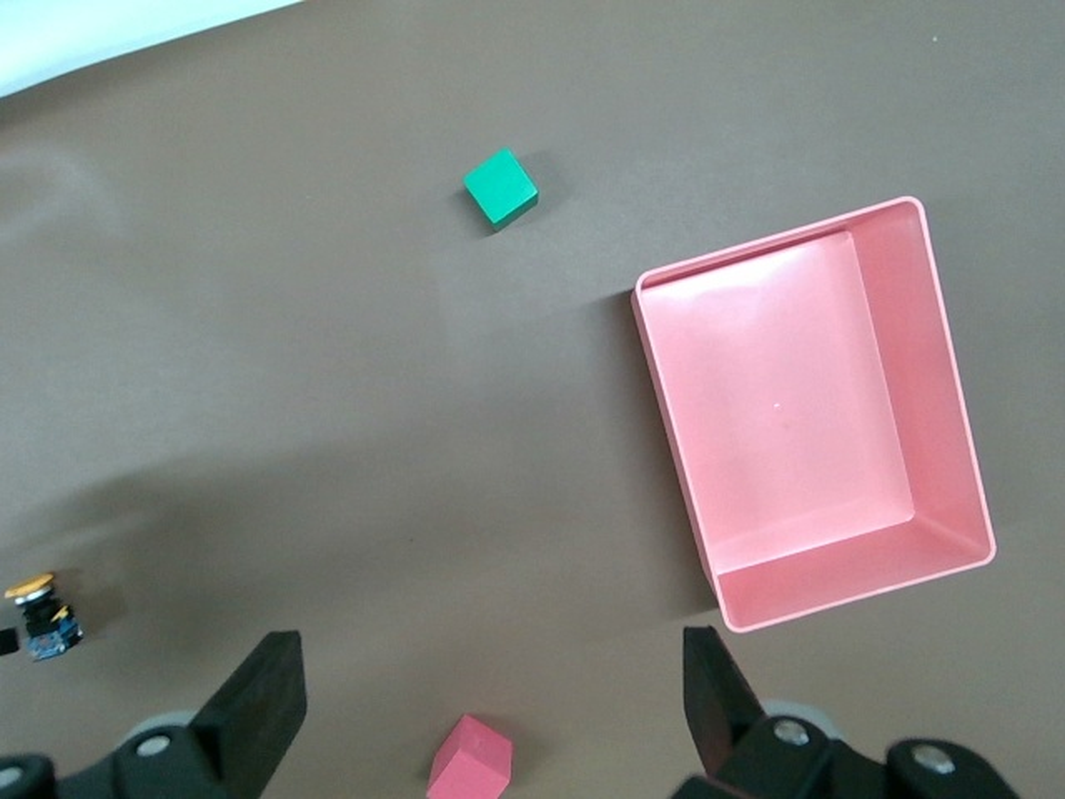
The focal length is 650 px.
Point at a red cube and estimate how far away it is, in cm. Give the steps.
Position in the image: (473, 763)
Opposite edges: (435, 756), (511, 756)
Span in the image = 511 - 435 = 76 px
Real span ≈ 7.8 cm
Depth = focal length * real span / span in the image = 650 * 7.8 / 76 = 66.7 cm
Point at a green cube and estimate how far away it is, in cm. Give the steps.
Position in the image: (500, 185)
Opposite edges: (483, 163), (520, 214)
Span in the image = sqrt((520 - 483)^2 + (214 - 163)^2) = 63 px
Real span ≈ 5.4 cm
Depth = focal length * real span / span in the image = 650 * 5.4 / 63 = 55.7 cm
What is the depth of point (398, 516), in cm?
65.0
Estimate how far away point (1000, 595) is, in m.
0.659
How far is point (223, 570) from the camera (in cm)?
65.7
